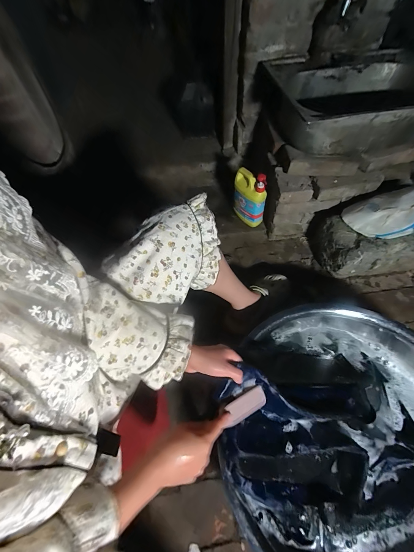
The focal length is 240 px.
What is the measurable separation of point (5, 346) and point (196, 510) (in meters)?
0.62

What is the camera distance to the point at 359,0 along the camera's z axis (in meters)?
0.70

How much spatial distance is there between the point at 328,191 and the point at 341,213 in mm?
88

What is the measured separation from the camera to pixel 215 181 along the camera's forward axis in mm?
1218

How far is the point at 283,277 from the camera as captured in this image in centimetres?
84.1

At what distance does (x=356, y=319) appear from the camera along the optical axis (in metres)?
0.67

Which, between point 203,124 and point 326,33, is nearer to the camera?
point 326,33

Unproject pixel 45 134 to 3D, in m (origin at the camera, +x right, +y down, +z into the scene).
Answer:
(-0.705, -0.619, 1.064)

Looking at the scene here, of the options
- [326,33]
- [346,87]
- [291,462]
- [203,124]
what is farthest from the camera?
[203,124]

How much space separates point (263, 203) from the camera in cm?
96.1

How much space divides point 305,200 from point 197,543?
3.201ft

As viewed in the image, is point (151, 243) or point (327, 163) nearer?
point (151, 243)

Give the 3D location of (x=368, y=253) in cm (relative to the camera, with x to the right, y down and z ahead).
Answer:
(49.7, -7.0, 75.2)

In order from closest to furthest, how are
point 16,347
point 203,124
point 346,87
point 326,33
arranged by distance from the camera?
point 16,347 → point 326,33 → point 346,87 → point 203,124

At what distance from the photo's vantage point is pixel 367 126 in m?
0.69

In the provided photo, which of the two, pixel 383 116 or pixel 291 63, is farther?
pixel 291 63

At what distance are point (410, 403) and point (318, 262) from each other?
499mm

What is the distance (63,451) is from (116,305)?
0.20 metres

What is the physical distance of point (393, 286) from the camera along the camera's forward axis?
2.834 ft

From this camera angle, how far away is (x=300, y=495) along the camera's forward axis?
0.50 meters

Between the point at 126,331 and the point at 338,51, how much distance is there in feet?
3.78

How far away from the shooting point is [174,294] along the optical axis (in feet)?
1.63

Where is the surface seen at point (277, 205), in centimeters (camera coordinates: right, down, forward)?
(25.5, -25.5, 88.3)
